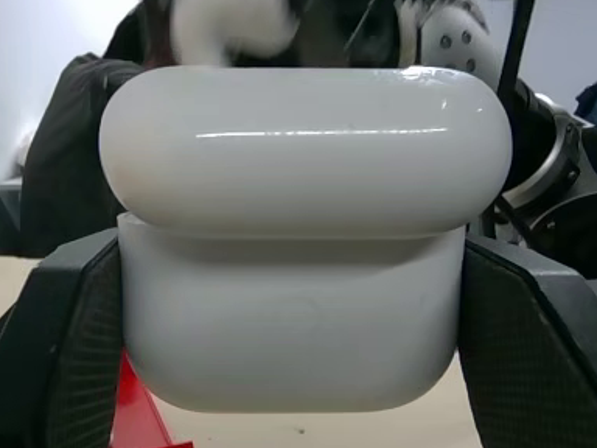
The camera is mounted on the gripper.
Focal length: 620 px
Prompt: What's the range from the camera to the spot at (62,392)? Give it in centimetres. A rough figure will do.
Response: Maybe 6 cm.

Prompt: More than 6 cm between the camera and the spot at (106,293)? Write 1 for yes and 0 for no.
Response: 1

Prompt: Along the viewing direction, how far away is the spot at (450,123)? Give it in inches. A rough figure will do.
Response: It's roughly 3 in from the lens.

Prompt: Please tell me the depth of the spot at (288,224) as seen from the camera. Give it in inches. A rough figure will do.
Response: Maybe 3 in.

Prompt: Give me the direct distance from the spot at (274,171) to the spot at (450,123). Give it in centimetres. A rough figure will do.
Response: roughly 2 cm

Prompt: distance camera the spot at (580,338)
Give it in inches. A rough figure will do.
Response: Maybe 3 in.

